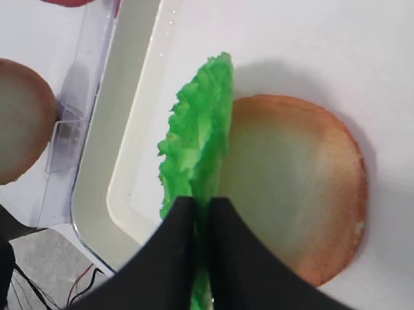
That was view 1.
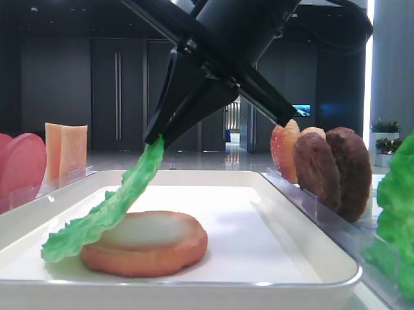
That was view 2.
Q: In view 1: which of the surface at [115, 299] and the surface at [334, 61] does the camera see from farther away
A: the surface at [334, 61]
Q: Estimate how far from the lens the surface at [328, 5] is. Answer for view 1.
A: 17.5 cm
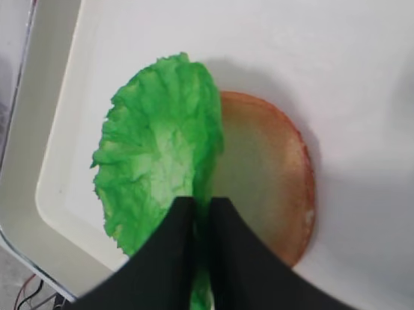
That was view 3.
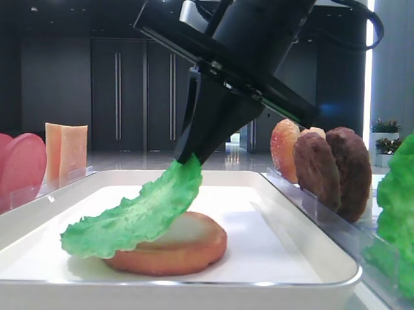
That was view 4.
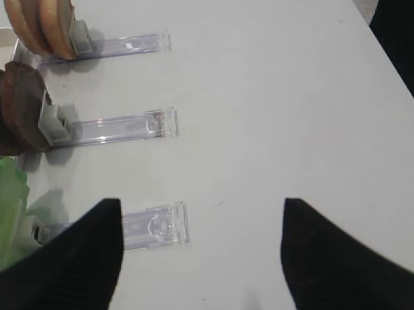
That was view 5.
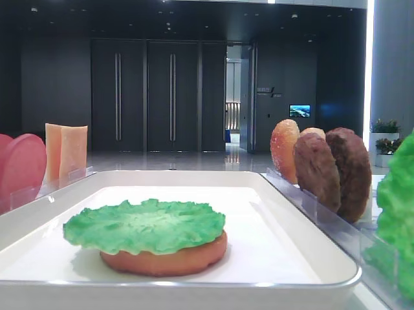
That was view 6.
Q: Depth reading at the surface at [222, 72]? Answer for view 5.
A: 46.1 cm
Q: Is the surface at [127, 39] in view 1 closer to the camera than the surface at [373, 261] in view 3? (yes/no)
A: no
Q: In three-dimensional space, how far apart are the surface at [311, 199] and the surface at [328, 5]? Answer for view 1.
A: 9.3 cm
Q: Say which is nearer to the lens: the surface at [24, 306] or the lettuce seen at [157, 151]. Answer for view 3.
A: the lettuce seen at [157, 151]
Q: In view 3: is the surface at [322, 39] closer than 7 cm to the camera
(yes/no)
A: no
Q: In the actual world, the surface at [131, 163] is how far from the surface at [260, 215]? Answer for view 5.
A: 14.4 cm
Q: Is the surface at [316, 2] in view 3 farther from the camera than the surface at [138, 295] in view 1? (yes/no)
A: yes
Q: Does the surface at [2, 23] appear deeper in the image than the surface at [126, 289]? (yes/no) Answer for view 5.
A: yes
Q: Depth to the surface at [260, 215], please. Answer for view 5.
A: 34.6 cm
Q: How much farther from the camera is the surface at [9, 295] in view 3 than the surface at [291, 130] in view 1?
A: 124.0 cm
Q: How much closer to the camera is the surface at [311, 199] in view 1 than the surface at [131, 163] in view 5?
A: 21.7 cm
